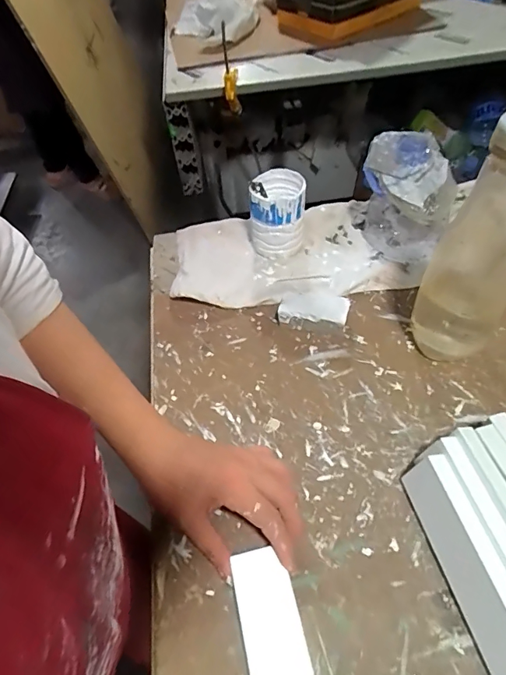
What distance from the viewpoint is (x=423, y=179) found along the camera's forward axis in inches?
19.21

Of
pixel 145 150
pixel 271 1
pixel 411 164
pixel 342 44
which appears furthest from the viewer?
pixel 145 150

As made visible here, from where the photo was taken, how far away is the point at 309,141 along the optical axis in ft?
5.27

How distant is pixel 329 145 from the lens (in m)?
1.57

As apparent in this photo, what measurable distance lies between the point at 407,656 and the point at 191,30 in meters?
1.52

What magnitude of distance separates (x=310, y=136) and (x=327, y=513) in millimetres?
1523

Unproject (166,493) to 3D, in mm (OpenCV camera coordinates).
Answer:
(-66, 119, 340)

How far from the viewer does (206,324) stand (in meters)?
0.51

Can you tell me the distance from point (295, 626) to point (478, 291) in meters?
0.31

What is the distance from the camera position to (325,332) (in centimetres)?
47.4

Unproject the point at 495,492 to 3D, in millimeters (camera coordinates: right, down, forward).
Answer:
(179, 114, 330)

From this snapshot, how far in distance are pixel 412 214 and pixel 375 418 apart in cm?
23.9

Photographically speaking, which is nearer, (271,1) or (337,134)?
(271,1)

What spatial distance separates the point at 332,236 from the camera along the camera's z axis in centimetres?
58.8

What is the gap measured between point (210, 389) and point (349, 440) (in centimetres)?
14.3

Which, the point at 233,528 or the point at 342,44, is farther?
the point at 342,44

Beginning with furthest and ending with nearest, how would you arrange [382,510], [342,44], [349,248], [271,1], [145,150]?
1. [145,150]
2. [271,1]
3. [342,44]
4. [349,248]
5. [382,510]

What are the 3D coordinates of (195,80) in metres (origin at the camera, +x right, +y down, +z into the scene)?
(-0.132, -0.593, 1.034)

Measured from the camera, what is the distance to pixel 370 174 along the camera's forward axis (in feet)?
1.70

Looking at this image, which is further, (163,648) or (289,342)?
(289,342)

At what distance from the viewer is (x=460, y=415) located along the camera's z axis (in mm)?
409

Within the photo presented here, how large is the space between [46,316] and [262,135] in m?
1.48

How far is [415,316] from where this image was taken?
443 millimetres
